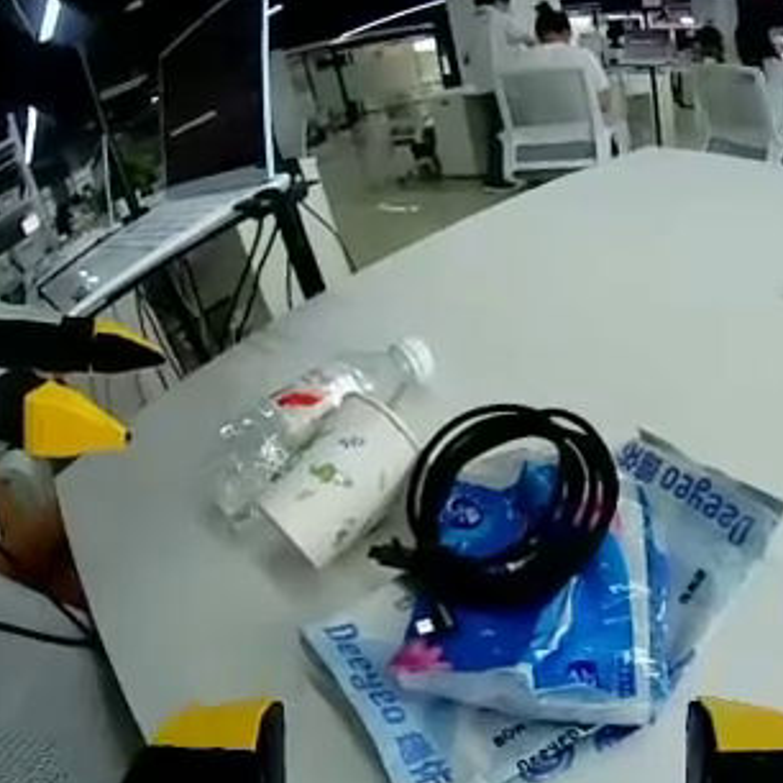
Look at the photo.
**Question:** Tell me: right or left, which way does the bottle have to move to be centred across the width of the photo?
**Answer:** right

**Question:** I'm curious, is the white paper cup wider than 3 cm?
**Answer:** yes

**Question:** What displacement of the white paper cup at (346, 479), in camera-frame left/right, up/down and forward/back, would make it coincide with the bottle at (267, 436)? A rough figure will do.
**Answer:** left by 6 cm, up by 2 cm, forward by 5 cm

